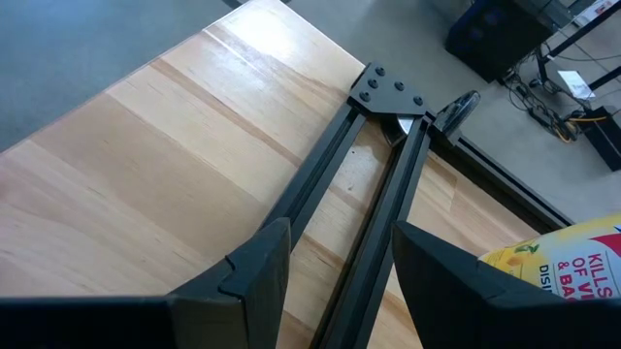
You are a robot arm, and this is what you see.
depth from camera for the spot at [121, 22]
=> 1063 millimeters
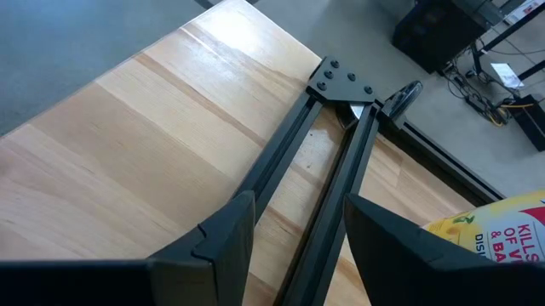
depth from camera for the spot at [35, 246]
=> 148 millimeters
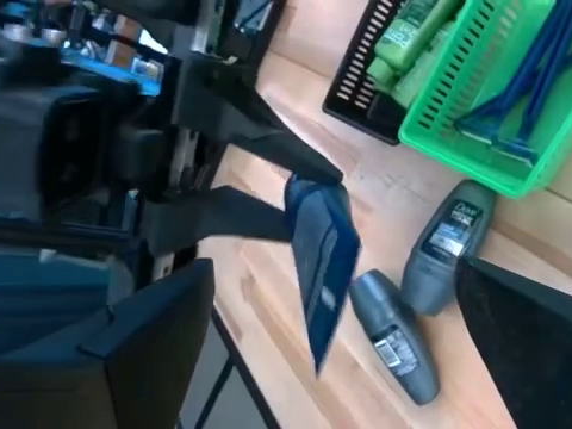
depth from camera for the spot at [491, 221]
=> 297 millimeters
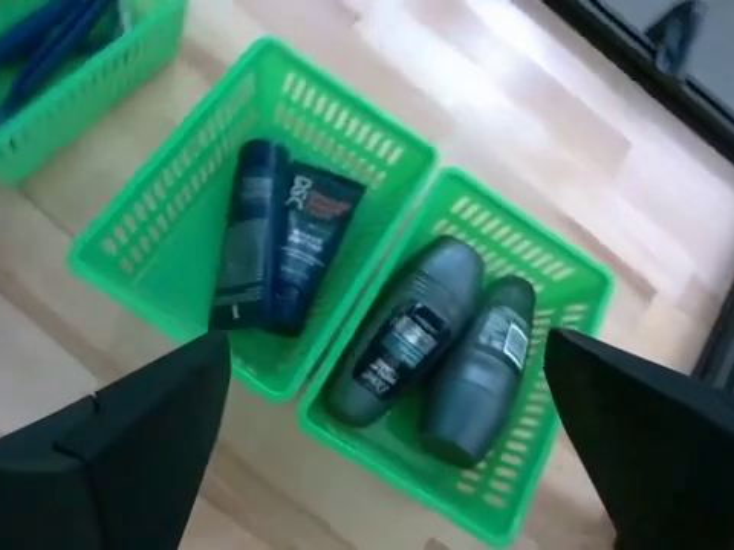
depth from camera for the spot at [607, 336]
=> 328 millimeters
